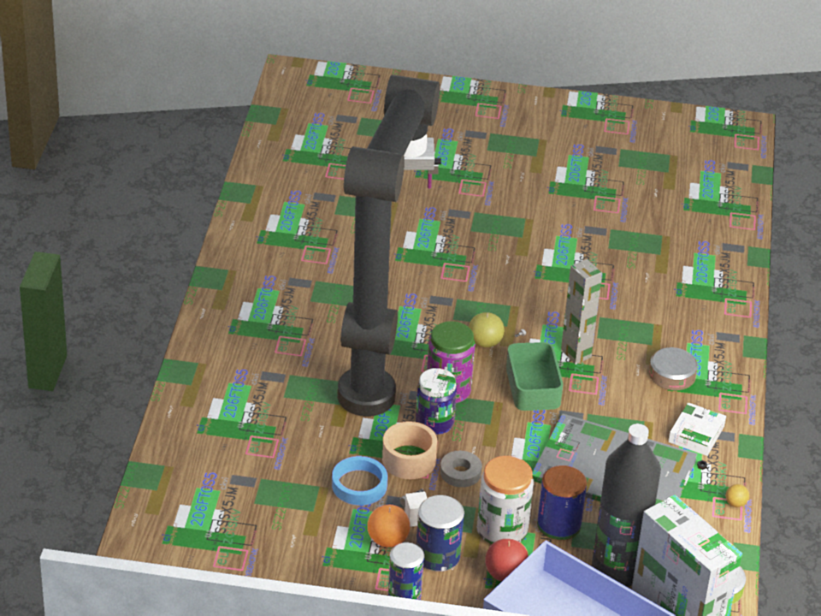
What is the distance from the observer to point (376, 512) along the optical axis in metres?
3.753

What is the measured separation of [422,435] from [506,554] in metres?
0.337

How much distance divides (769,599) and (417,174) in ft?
3.904

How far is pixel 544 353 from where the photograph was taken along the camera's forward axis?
412.8 centimetres

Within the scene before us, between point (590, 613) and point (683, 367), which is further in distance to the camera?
point (683, 367)

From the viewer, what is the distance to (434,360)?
13.099ft

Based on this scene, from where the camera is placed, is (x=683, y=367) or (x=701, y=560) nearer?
(x=701, y=560)

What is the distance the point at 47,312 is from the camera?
5.073 metres

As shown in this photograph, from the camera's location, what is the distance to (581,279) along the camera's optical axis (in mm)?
4024

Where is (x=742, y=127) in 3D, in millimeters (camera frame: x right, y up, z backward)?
(689, 373, -4730)

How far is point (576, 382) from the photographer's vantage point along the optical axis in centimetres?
410.6

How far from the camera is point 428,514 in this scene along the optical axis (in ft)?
12.083

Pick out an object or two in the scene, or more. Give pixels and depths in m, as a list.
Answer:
- can (440, 532): 3.674 m

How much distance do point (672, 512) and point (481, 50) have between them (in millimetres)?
2740

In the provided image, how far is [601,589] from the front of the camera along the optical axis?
3675 millimetres

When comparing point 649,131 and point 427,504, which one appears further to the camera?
point 649,131

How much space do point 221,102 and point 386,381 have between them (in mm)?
2222

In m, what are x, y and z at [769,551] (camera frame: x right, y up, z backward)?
(0.778, -0.527, -4.944)
